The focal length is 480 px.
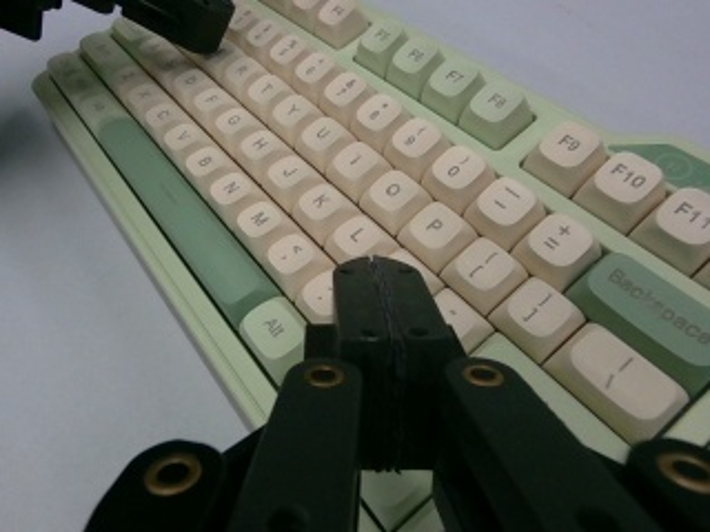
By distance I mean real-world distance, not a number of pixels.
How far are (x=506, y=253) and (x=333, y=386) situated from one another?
0.284 feet

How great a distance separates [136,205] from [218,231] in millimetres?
41

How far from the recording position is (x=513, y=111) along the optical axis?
0.16 meters

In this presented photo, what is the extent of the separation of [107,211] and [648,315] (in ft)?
0.68

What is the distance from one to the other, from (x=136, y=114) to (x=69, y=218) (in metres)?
0.06

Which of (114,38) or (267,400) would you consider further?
(114,38)

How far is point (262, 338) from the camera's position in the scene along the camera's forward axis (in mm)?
137

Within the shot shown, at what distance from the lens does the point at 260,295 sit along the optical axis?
0.476 ft

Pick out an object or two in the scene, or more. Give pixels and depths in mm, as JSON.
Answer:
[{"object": "green Alt key", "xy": [271, 329], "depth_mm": 138}]

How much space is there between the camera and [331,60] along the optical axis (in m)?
0.19

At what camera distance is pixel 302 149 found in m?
0.17

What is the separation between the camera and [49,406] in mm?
164

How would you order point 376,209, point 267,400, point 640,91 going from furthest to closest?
point 640,91 → point 376,209 → point 267,400

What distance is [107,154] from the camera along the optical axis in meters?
0.20

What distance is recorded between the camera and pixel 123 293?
7.31 inches

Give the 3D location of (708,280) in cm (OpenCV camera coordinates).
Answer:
(9.0, 0.4, 12.7)

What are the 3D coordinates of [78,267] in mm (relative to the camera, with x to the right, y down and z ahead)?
(-116, 0, 196)

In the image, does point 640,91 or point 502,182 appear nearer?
point 502,182
